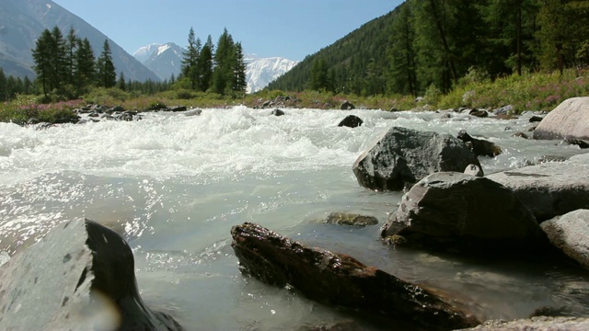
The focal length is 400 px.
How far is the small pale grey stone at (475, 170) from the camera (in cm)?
535.5
